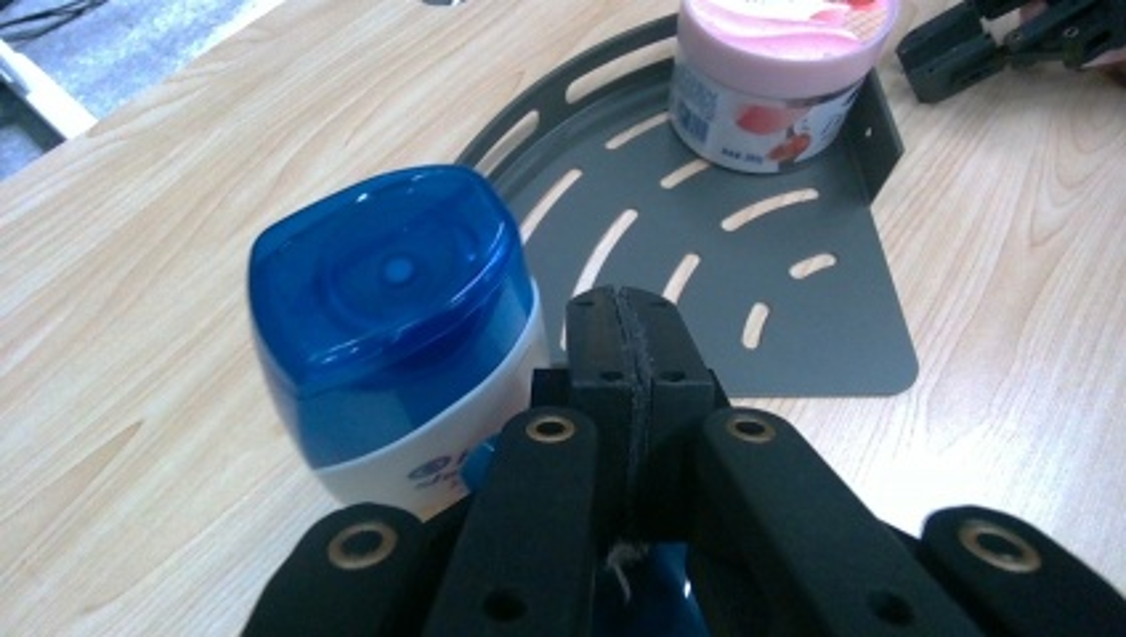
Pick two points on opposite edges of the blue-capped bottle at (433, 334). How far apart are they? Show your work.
Actual size ~ 4.5 cm
Edges: (273, 385), (536, 302)
Apparent size = sqrt((536 - 273)**2 + (385 - 302)**2) = 276 px
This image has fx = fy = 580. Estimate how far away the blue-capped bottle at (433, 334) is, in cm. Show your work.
Distance from the camera = focal length * actual size / apparent size = 580 * 4.5 / 276 = 9.5 cm
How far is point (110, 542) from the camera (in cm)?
22.9
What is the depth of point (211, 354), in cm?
26.9
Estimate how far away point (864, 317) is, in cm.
26.0
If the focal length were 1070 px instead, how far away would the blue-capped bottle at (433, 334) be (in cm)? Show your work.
Distance from the camera = focal length * actual size / apparent size = 1070 * 4.5 / 276 = 17.4 cm
